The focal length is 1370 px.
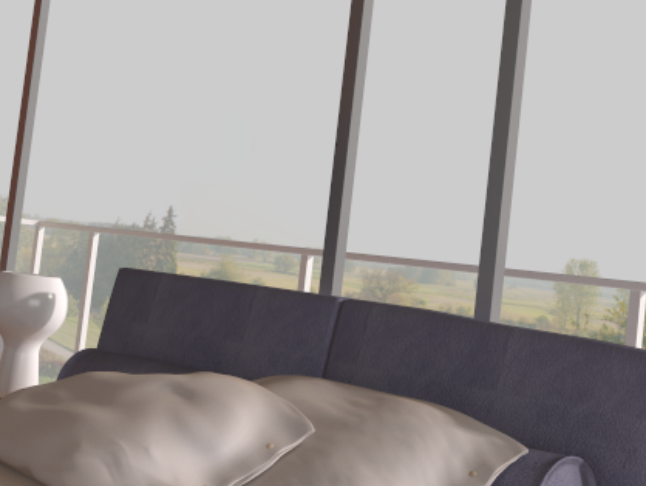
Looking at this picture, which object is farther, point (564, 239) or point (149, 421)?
point (564, 239)

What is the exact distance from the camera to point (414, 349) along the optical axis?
2.80 metres

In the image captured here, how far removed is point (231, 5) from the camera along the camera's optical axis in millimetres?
22560

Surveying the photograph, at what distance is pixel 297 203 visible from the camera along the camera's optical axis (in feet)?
74.1

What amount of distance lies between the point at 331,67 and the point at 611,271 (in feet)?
18.6

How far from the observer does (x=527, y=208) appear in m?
22.9

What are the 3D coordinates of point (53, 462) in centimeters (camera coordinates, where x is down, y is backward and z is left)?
(38, -242, 48)

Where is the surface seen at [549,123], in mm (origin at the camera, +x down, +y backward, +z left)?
(-1990, -22911, -3726)

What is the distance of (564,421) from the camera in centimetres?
251

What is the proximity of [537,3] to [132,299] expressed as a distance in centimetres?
2026

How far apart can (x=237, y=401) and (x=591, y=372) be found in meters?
0.63

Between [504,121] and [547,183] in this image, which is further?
[547,183]

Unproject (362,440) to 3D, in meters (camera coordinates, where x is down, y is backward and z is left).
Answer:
(0.34, -2.43, -0.07)

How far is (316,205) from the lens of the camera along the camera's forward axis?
890 inches

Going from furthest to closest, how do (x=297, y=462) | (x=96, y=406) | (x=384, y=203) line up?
(x=384, y=203)
(x=96, y=406)
(x=297, y=462)

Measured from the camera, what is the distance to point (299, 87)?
74.2 ft

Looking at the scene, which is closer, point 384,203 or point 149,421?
point 149,421

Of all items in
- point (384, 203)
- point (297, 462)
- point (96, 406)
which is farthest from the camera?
point (384, 203)

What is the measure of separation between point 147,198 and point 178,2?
3.31m

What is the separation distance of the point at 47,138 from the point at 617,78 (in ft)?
31.1

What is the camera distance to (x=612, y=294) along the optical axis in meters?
22.9

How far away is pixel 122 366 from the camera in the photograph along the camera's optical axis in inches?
125

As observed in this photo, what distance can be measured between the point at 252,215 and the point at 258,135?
1.33 meters
